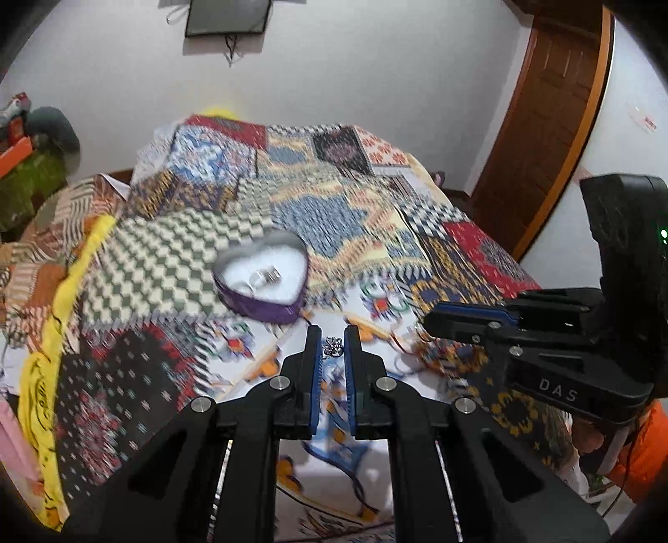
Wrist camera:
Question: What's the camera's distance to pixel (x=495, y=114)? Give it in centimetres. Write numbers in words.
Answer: one hundred fifty-six centimetres

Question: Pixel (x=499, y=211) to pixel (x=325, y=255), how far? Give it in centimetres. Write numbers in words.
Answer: one hundred ninety-five centimetres

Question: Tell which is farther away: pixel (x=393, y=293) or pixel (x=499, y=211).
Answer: pixel (x=499, y=211)

